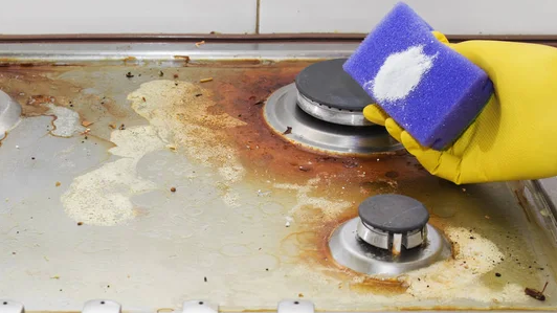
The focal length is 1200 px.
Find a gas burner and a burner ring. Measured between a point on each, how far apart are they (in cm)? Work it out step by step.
Gas burner: pixel (327, 112), depth ≈ 97.0 cm
Burner ring: pixel (322, 130), depth ≈ 97.5 cm
Gap across the image ≈ 1.4 cm
Depth gap = 97.5 - 97.0 = 0.5 cm
Total distance = √(gap across the image² + depth gap²) = √(1.4² + 0.5²) = 1.5 cm
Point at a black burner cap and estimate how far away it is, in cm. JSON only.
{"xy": [332, 86], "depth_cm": 98.3}
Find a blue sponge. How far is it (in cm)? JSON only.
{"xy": [419, 79], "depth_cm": 88.3}
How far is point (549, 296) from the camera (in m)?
0.810
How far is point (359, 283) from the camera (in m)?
0.818
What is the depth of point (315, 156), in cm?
95.2
